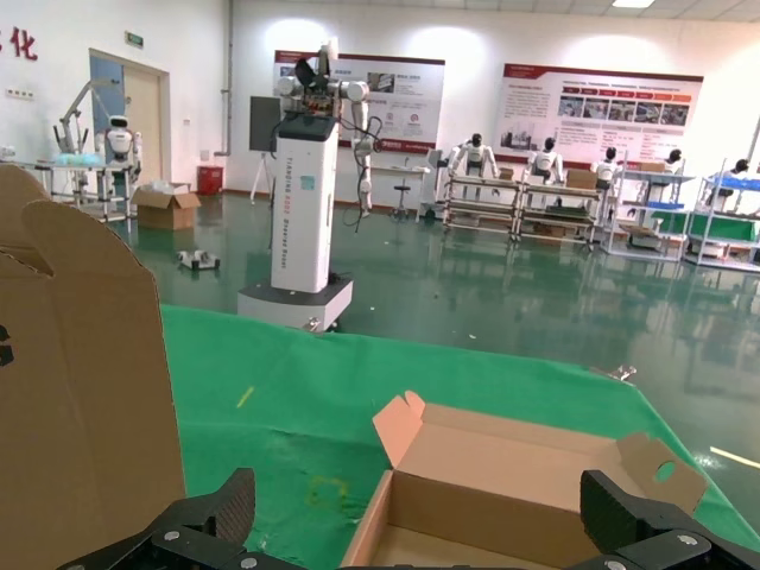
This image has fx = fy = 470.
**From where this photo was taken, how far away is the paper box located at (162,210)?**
Roughly 15.5 feet from the viewpoint.

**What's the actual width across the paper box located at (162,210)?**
The paper box located at (162,210): about 1.2 feet.

